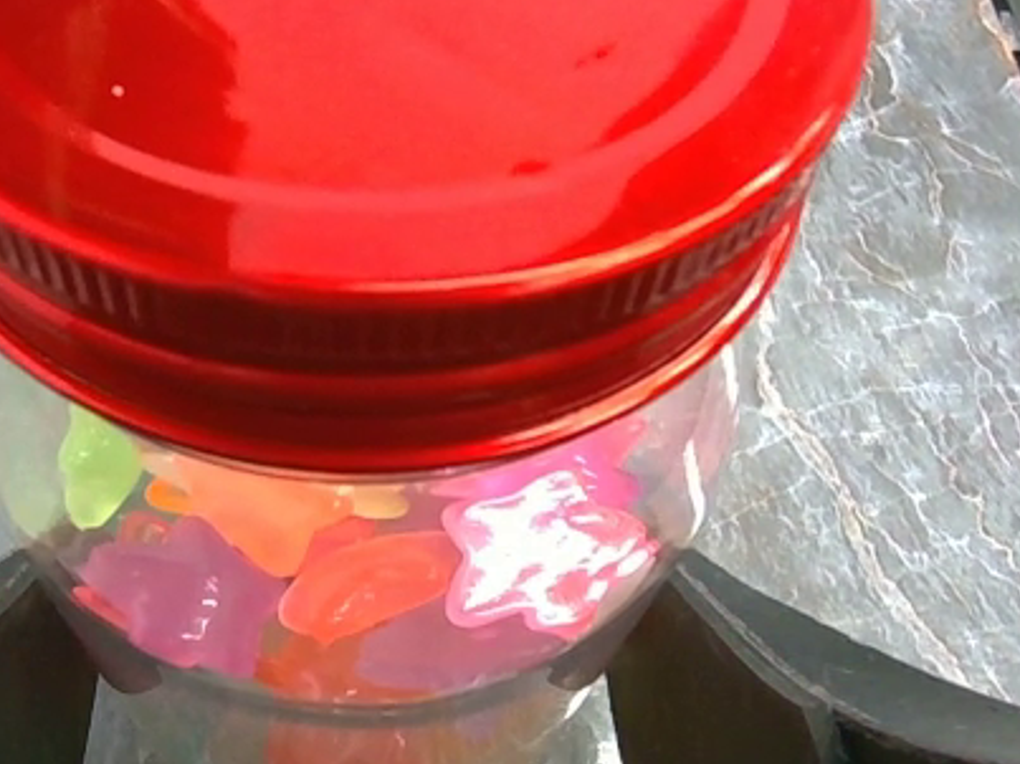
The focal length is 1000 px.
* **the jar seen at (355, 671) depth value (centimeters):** 8
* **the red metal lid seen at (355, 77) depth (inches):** 2
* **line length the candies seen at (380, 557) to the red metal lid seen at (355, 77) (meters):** 0.03
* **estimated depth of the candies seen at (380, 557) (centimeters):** 7
